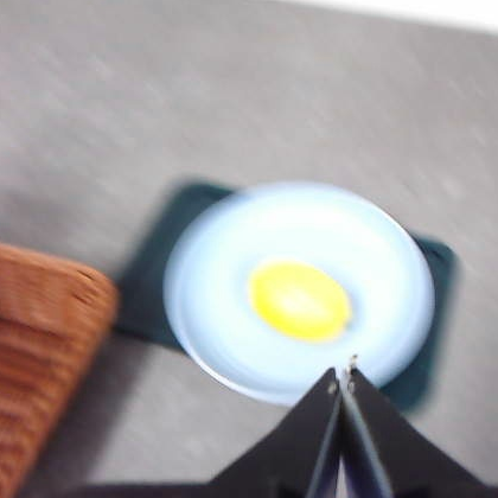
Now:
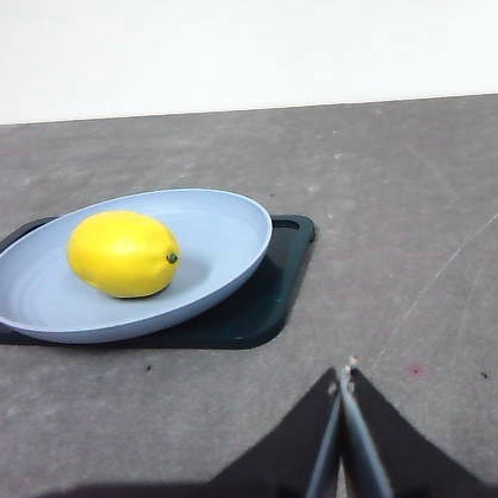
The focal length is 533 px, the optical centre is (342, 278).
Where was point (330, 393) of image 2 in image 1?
on the gripper
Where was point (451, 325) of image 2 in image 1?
out of view
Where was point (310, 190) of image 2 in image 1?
[450, 192]
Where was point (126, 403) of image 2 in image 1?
hidden
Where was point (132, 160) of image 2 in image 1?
[262, 87]
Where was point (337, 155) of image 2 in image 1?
[479, 136]
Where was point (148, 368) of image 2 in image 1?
hidden
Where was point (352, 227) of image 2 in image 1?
[492, 265]
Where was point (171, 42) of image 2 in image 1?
out of view
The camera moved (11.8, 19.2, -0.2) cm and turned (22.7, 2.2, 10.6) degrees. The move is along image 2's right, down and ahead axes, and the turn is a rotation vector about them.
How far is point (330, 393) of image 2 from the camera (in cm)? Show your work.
In image 1: it moves with the camera, so can't triangulate
Depth by eye ≈ 11.1 cm
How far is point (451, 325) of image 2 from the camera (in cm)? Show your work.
In image 1: out of view, so can't triangulate
Depth by eye ≈ 33.0 cm
